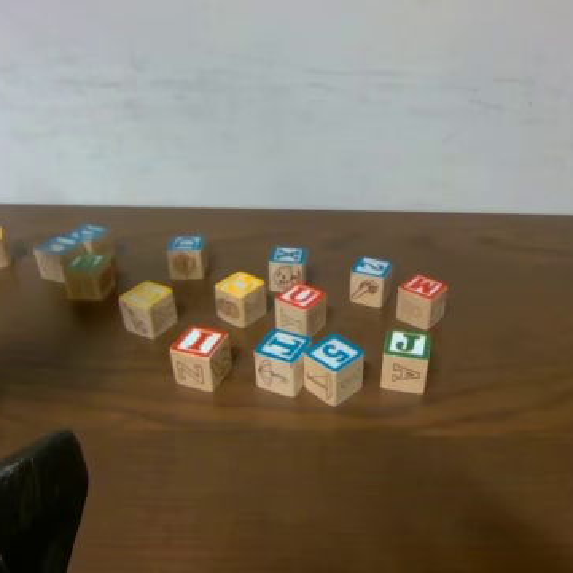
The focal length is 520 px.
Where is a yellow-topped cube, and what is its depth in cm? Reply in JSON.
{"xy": [239, 292], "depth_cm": 40.0}
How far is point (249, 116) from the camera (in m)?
0.57
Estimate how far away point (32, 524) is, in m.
0.08
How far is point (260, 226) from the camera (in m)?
0.58
